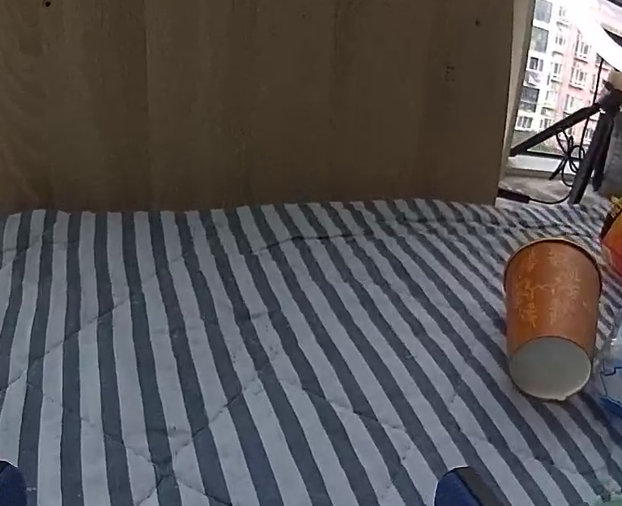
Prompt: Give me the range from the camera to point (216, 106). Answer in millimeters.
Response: Roughly 422 millimeters from the viewpoint.

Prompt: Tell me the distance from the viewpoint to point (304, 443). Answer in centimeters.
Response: The depth is 22 centimeters.

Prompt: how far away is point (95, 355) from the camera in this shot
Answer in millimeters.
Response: Roughly 253 millimeters.

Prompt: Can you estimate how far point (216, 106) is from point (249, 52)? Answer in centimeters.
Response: 6 centimeters or so.

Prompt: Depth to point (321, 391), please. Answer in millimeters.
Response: Point (321, 391) sits about 257 millimeters away.

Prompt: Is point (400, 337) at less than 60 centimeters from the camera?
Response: yes

